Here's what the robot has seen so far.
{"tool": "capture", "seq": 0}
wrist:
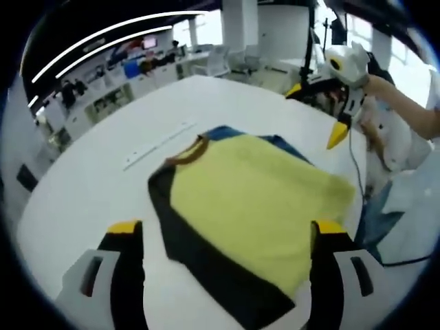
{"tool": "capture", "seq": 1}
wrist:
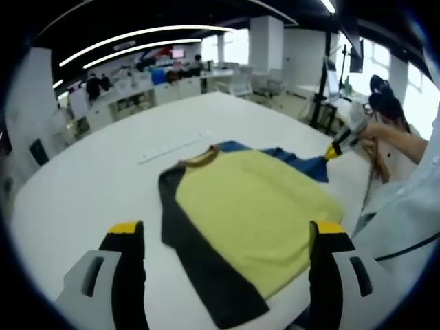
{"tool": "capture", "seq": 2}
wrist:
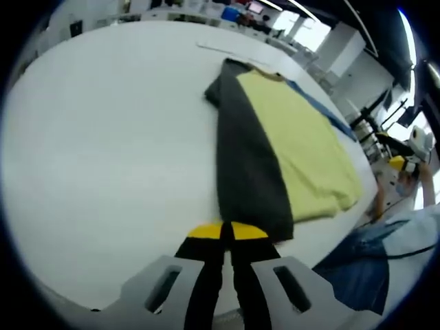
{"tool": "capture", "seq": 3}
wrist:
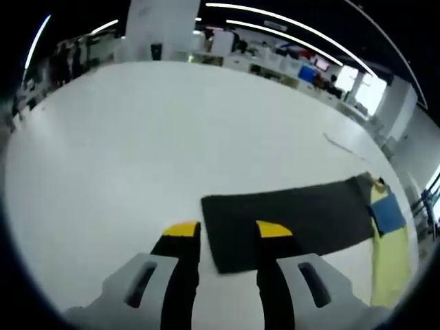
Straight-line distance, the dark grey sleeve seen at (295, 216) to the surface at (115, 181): twenty-three centimetres.
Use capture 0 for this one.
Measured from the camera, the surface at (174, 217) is twenty-five centimetres away.
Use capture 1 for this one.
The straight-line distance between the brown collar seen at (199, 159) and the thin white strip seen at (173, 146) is fourteen centimetres.
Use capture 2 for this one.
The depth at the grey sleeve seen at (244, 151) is seventeen centimetres.
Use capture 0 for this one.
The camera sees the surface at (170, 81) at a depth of one hundred ninety-seven centimetres.
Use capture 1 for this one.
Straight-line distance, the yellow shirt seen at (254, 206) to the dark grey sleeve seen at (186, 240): sixteen centimetres.
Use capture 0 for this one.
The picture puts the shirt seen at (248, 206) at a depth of twenty-seven centimetres.
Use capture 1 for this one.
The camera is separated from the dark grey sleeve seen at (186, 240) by twenty-three centimetres.
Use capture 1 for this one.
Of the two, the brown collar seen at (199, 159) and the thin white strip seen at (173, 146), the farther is the thin white strip.
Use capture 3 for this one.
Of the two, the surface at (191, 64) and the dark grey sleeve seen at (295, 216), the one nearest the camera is the dark grey sleeve seen at (295, 216).
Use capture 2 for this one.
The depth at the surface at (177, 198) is thirteen centimetres.
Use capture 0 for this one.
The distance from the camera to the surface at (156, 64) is one hundred seventy-four centimetres.
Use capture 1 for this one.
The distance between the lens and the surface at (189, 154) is forty-six centimetres.
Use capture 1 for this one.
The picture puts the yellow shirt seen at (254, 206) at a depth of thirty-one centimetres.
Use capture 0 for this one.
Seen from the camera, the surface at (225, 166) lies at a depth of thirty-four centimetres.
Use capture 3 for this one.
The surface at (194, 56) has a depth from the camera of two hundred ten centimetres.
